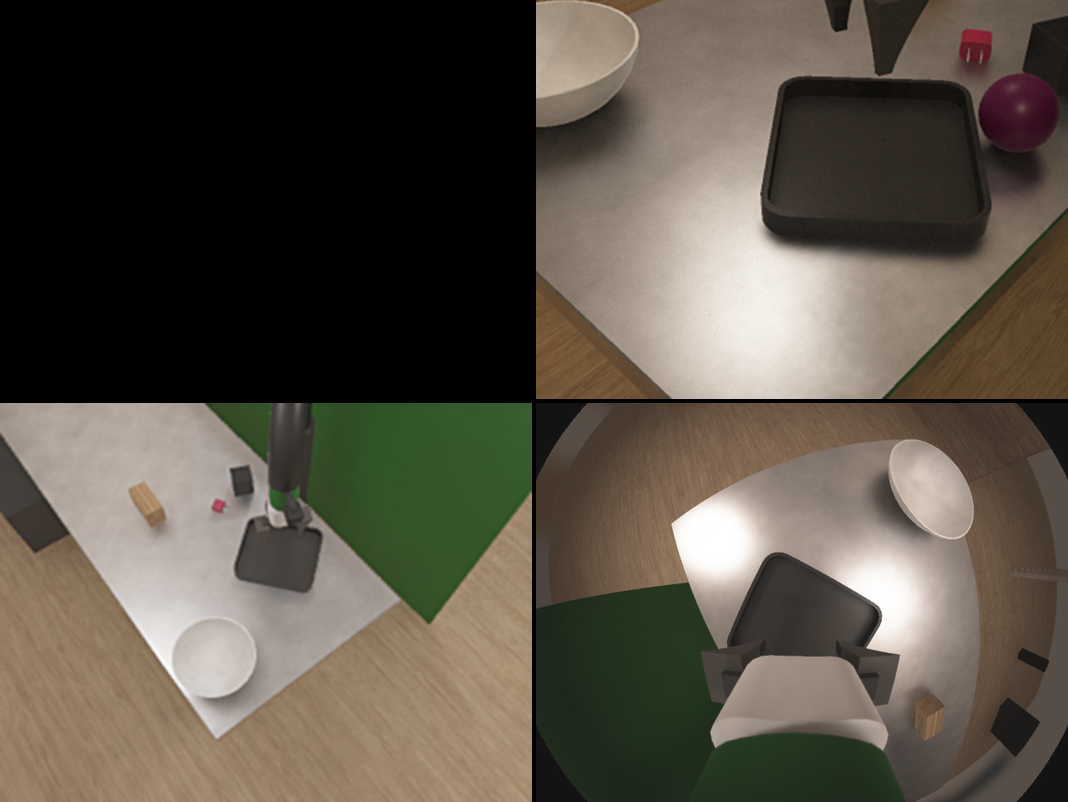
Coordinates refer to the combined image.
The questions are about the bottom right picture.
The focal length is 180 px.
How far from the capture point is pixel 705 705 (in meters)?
0.564

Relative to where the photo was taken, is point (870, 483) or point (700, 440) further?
point (700, 440)

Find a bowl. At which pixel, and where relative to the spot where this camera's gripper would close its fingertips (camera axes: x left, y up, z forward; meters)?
[931,489], offset (-0.242, 0.251, 0.067)

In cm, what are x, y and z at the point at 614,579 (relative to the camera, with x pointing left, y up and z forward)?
(153.1, 18.7, 91.5)

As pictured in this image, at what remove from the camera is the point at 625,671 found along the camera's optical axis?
311 millimetres

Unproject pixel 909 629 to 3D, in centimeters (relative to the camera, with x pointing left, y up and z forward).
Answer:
(-18.8, -4.7, 27.8)

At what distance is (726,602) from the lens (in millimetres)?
275

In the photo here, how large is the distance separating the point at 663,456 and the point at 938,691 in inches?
76.22

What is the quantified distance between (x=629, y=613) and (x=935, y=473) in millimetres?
857

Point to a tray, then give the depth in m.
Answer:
(802, 611), 0.272 m

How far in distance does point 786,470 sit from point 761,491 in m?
0.055

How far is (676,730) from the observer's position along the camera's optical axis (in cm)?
37.6

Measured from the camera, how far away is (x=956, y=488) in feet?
0.656

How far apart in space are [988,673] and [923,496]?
200.0 centimetres

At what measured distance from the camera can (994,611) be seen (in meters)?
0.915

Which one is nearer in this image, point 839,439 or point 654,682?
point 654,682

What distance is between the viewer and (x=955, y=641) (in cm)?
28.2

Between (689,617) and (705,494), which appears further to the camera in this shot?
(705,494)

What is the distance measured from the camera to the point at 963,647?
0.933ft

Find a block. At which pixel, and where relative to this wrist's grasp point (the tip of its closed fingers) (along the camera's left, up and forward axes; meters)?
[929, 716], offset (-0.258, -0.190, 0.086)
